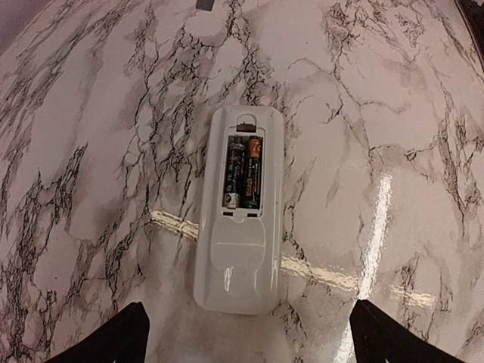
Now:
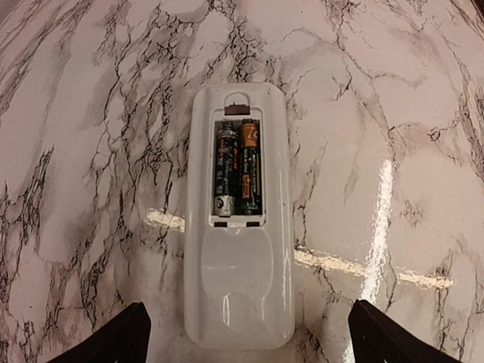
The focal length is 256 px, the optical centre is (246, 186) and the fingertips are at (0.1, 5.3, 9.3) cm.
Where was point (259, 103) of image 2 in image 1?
[263, 123]
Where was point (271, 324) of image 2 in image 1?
[261, 292]
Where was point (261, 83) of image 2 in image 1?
[266, 107]
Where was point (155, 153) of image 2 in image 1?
[178, 156]
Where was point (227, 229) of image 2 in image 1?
[232, 217]
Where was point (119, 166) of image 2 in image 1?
[147, 165]
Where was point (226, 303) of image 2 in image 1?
[228, 274]
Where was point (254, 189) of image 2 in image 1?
[255, 189]
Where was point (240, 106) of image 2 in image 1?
[249, 125]
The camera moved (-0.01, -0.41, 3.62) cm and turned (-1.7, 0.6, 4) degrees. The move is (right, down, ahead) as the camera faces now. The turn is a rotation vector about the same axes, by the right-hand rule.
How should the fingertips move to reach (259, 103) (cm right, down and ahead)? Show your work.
Same point in image 1: (263, 123)
Lens distortion: too large to triangulate
Depth ≈ 12.2 cm
Right of the camera = (x - centre x) · depth / focal length = (259 - 246) · 12.2 / 256 = 0.6 cm
Down from the camera = (y - centre y) · depth / focal length = (103 - 186) · 12.2 / 256 = -4.0 cm
From the fingertips = (right, down, depth) - fingertips = (0.6, -4.0, 12.2) - (0.1, 5.3, 9.3) = (0.5, -9.3, 2.9) cm
Between the fingers? no
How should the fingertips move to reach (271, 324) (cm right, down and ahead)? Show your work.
Same point in image 1: (261, 292)
Lens distortion: too large to triangulate
Depth ≈ 9.4 cm
Right of the camera ≈ 1.0 cm
Down from the camera ≈ 5.6 cm
From the fingertips = (right, down, depth) - fingertips = (1.0, 5.6, 9.4) - (0.1, 5.3, 9.3) = (0.9, 0.3, 0.1) cm
Between the fingers? yes
